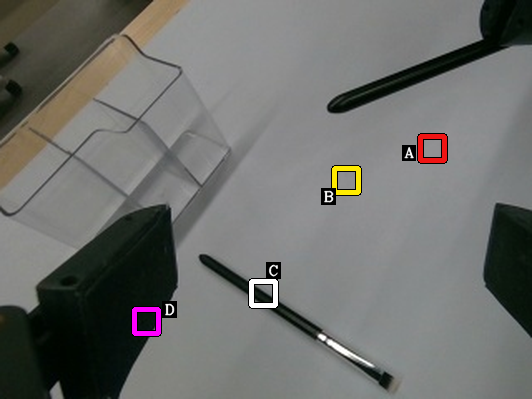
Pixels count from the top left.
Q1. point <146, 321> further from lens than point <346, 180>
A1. No.

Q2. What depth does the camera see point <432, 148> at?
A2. 24.9 cm.

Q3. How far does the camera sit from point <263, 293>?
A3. 23.1 cm.

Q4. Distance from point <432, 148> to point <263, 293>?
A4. 15.5 cm.

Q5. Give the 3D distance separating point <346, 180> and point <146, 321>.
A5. 20.0 cm.

